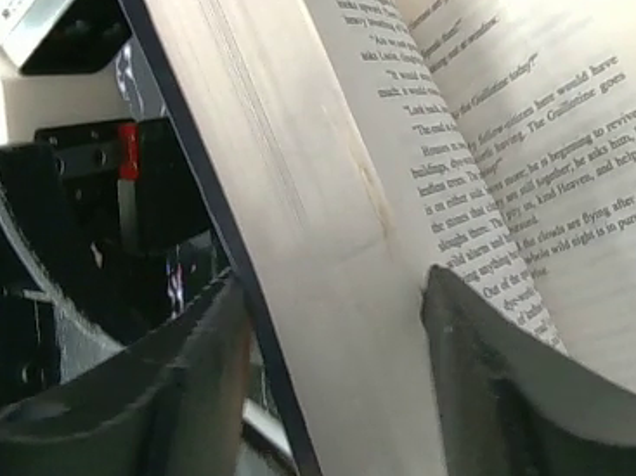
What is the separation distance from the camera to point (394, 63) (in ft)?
0.573

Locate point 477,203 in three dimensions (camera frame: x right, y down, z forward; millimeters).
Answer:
(43, -9, 183)

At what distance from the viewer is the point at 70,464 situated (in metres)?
0.055

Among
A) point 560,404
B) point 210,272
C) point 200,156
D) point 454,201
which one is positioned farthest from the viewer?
point 210,272

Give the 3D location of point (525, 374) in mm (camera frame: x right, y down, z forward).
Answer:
(27, 18, 88)

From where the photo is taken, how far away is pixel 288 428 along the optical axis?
13.2cm

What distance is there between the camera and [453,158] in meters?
0.182

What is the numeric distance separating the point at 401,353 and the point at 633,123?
88 millimetres

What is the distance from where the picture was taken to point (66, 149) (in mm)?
218

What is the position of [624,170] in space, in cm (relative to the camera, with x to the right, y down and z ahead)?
(8.1, -1.8, 17.5)

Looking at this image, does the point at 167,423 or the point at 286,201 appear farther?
the point at 286,201

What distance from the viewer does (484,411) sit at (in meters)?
0.093

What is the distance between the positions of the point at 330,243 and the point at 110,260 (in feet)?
0.421

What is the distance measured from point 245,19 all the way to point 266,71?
1.2 cm

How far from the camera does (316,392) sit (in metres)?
0.133

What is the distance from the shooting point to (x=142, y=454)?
0.074 metres

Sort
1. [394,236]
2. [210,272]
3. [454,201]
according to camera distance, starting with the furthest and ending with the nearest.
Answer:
[210,272], [454,201], [394,236]

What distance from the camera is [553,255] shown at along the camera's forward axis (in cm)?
19.6

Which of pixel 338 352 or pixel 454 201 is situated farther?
pixel 454 201

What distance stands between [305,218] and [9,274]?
0.091m

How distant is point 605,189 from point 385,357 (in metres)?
0.083

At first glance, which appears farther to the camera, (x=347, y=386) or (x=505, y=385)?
(x=347, y=386)

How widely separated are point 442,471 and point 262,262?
5.9 cm
